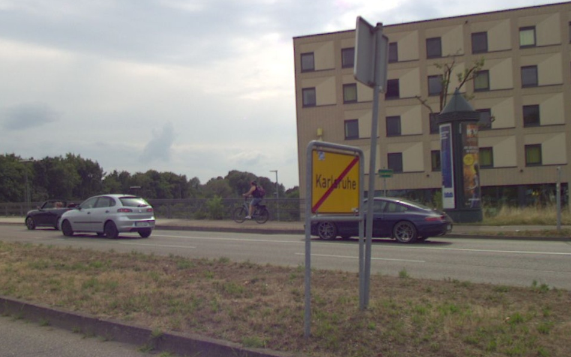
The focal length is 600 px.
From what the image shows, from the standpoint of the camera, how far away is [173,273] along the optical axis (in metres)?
8.99

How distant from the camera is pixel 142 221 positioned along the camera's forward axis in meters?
18.1

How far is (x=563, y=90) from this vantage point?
45.2 meters

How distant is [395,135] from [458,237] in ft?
120

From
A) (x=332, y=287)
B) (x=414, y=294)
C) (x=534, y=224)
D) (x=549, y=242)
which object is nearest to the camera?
(x=414, y=294)

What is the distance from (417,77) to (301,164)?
10739 mm

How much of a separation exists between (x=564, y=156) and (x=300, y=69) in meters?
19.8

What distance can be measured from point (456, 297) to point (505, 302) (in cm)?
48

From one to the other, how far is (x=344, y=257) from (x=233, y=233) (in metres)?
10.5

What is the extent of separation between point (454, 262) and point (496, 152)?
116 feet

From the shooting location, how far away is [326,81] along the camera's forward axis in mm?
48382

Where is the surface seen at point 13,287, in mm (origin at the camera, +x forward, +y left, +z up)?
(8310, 3986, -1562)

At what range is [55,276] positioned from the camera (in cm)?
927

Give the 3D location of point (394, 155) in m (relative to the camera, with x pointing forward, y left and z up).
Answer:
(47.22, -8.07, 1.72)

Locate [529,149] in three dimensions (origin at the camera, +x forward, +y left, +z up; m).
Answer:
(45.63, -17.12, 1.99)

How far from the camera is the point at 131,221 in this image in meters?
18.0

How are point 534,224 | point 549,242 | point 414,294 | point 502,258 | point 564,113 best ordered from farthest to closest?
1. point 564,113
2. point 534,224
3. point 549,242
4. point 502,258
5. point 414,294

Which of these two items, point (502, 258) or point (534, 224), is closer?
point (502, 258)

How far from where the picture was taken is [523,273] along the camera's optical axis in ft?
35.0

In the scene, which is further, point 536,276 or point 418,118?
point 418,118

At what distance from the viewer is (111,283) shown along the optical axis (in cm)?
852

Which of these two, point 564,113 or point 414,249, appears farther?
point 564,113

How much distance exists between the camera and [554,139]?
45227mm
